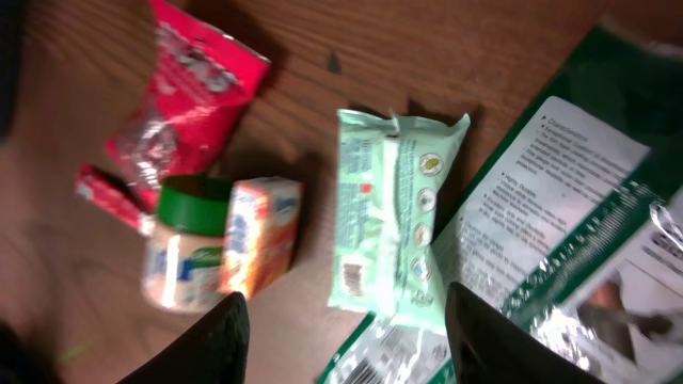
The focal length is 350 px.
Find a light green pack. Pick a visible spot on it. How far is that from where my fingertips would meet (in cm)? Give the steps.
Where the fingertips would meet: pixel (337, 317), depth ≈ 9.5 cm
Light green pack: pixel (397, 150), depth ≈ 19.6 cm
Ahead = object depth − fingertip depth = 19.6 − 9.5 = 10.1 cm
Right of the fingertips ≈ 3.4 cm
Down from the fingertips ≈ -5.7 cm
Distance = √(ahead² + right² + down²) = √(10.1² + 3.4² + (-5.7)²) = 12.1 cm
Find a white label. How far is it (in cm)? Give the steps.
Pixel: (570, 158)
Edge pixels: (491, 169), (569, 233)
Size in pixels = √((569 − 491)² + (233 − 169)²) = 101 px
Real size ≈ 5.0 cm
Depth = focal length × real size ÷ size in pixels = 350 × 5.0 ÷ 101 = 17.3 cm
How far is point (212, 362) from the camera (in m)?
0.070
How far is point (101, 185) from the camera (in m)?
0.338
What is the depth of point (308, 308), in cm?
26.2
